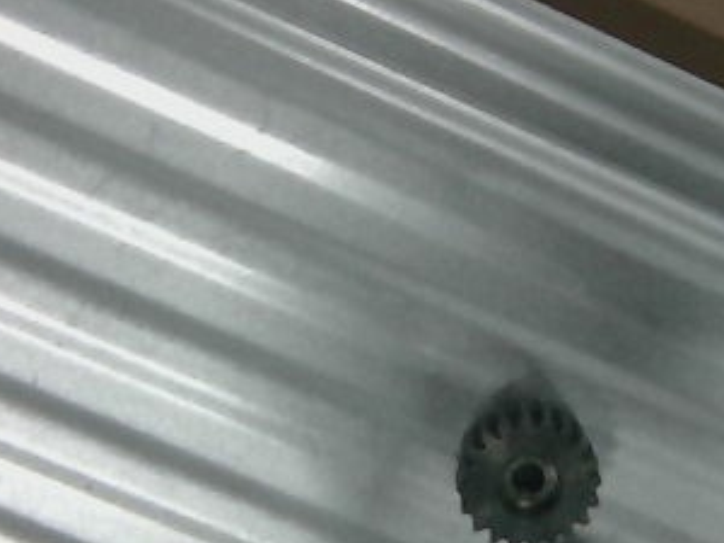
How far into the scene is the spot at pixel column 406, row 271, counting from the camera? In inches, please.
That's 6.8 in.

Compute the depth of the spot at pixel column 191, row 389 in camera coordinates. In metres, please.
Its depth is about 0.177 m.

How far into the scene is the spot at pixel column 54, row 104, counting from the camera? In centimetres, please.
17.3 cm.

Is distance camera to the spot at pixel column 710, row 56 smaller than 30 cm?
Yes.

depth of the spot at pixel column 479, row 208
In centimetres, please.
It's roughly 17.0 cm from the lens.

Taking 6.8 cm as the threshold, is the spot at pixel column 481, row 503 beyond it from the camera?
Yes.

